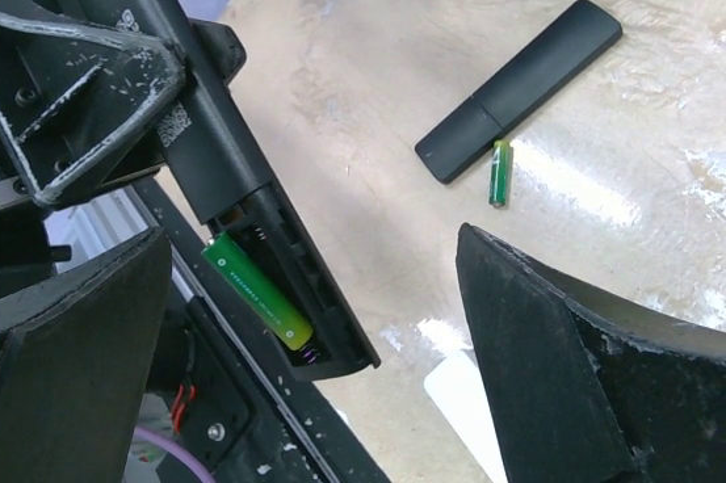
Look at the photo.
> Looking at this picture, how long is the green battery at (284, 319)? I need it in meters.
About 0.042m.
